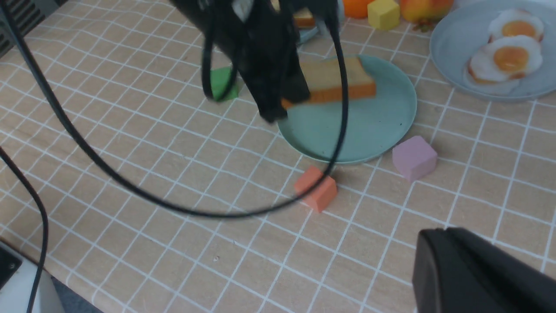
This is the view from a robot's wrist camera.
(1) Were the photo reflected across its vertical midline, where would the round mint-green plate @ column 381, row 118 end up, left or right?
Solution: Left
(2) Hooking the round mint-green plate @ column 381, row 118 and towing it leftward across the picture would take it which way, away from the centre or toward the centre?
Solution: Toward the centre
